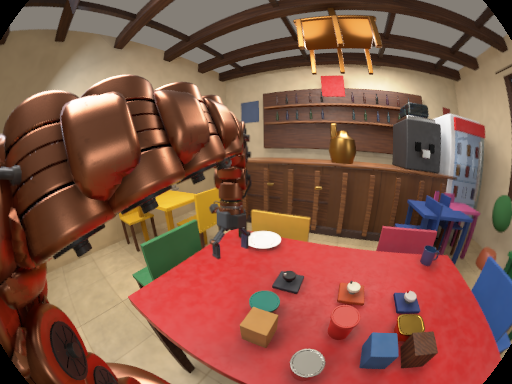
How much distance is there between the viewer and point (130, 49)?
1.824 metres

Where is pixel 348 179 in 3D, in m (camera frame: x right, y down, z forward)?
(1.352, -0.183, 2.379)

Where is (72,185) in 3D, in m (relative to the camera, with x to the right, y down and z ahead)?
(-0.104, -0.004, 0.064)

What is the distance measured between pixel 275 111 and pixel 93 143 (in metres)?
4.184

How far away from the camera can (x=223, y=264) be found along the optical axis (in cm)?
82.9

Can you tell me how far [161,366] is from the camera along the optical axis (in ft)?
2.181

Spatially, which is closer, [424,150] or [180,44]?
[424,150]

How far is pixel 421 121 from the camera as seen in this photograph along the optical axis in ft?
5.386

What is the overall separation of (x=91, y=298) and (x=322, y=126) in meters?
4.617

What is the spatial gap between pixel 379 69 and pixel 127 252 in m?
5.774

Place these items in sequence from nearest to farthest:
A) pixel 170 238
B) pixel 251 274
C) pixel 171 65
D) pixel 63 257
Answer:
pixel 251 274 → pixel 170 238 → pixel 63 257 → pixel 171 65

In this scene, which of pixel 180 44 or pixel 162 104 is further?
pixel 180 44

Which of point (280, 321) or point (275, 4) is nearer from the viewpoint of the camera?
point (280, 321)

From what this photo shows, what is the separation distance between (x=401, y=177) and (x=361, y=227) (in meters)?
0.988

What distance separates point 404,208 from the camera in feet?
6.667

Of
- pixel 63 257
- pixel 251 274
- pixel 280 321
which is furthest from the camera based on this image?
pixel 63 257

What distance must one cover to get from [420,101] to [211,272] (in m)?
4.507

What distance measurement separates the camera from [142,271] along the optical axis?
3.565 feet

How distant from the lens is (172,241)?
3.048 feet

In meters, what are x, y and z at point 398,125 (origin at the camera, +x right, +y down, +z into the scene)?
(2.316, -1.081, 2.124)

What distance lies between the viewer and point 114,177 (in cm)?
8.4

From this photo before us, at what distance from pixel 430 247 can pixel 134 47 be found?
4362 mm

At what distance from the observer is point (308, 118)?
351.1 cm
